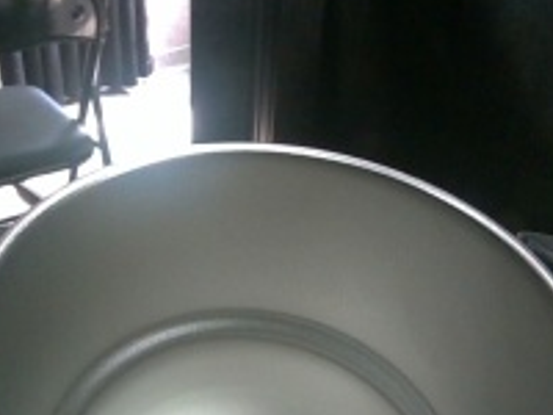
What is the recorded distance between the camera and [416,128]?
1.487 m

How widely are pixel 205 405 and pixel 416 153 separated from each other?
4.741 feet

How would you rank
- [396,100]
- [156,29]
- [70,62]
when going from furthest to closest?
[156,29] → [70,62] → [396,100]

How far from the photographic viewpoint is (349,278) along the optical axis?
0.100 metres

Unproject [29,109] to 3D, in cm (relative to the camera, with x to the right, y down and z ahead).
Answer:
(-49.8, -19.8, 117.0)

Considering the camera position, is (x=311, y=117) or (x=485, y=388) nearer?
(x=485, y=388)

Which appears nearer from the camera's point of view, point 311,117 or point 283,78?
point 283,78

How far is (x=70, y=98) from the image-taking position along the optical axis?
7.013 ft

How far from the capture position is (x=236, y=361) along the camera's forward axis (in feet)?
0.371

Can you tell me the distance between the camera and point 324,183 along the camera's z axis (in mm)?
93

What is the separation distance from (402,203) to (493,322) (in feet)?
0.068

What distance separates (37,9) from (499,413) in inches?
38.88

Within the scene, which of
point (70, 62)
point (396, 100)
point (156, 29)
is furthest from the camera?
point (156, 29)

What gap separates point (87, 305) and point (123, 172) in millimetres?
22

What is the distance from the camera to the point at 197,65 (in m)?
1.484

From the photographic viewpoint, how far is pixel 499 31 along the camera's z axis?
1290 mm

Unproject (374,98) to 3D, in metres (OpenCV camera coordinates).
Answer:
(0.236, -0.267, 1.542)

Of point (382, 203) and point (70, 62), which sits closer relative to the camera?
point (382, 203)

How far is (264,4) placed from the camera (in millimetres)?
1373

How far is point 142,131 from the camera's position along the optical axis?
213.4 centimetres

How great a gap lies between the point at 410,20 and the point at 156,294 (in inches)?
55.82

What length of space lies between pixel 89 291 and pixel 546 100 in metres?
1.321

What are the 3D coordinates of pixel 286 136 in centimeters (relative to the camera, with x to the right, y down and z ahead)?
(2.0, -18.7, 164.0)
